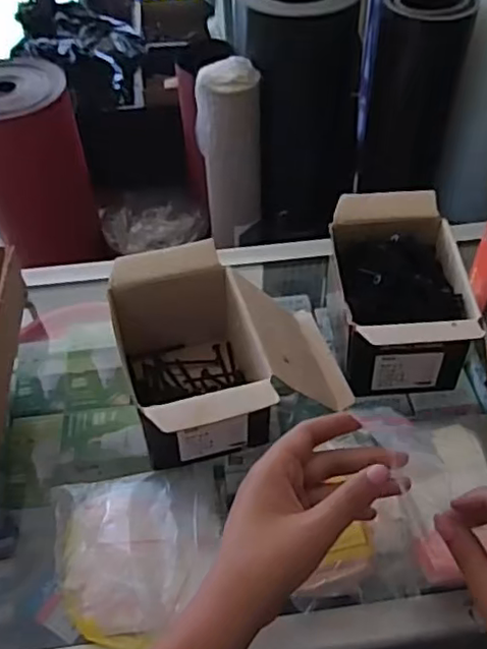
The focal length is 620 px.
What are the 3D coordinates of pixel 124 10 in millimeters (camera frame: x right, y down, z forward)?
(-330, -855, 1939)

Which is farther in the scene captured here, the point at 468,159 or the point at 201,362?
the point at 468,159

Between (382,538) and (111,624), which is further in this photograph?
(382,538)

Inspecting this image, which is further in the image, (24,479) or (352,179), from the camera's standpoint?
(352,179)

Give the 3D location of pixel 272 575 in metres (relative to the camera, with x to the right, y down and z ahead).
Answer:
(0.014, 0.124, 0.287)

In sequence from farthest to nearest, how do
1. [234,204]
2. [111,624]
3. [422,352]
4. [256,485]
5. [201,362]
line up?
[234,204] > [201,362] > [422,352] > [111,624] > [256,485]

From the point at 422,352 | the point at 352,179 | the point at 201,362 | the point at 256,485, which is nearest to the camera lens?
the point at 256,485

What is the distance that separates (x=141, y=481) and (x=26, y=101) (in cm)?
114.9

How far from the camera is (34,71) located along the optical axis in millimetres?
1375

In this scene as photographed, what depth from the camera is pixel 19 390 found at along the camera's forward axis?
0.636 m

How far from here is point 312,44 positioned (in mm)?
1309

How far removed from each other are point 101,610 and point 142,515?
0.214 feet

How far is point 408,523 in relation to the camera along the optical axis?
1.332ft

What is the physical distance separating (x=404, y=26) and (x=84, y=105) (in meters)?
0.760

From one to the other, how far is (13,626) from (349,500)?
0.356 metres

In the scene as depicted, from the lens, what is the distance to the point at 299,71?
52.29 inches

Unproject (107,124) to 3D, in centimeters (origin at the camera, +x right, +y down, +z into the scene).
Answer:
(-32.9, -46.8, 163.3)

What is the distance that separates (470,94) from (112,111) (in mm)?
826

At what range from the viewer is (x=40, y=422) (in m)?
0.591

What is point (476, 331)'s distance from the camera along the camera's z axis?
0.422 m

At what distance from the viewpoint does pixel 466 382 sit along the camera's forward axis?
575 mm

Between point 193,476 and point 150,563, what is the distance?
0.255ft

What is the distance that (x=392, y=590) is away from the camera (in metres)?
0.371
